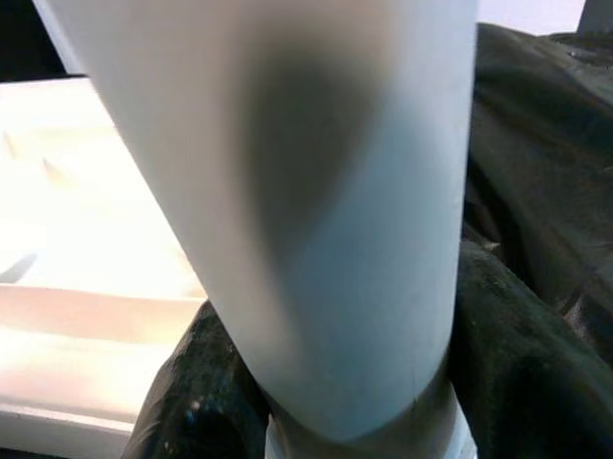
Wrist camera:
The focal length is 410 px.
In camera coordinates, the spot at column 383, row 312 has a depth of 2.0 inches.
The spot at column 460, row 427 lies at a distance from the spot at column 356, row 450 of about 0.9 inches.
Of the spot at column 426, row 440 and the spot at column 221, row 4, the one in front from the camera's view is the spot at column 221, row 4.
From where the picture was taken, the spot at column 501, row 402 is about 2.3 inches away.
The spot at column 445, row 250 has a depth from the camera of 2.1 inches.
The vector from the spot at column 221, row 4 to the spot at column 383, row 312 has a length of 1.5 inches.
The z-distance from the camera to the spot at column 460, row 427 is 3.0 inches.
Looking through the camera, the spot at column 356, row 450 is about 2.6 inches away.
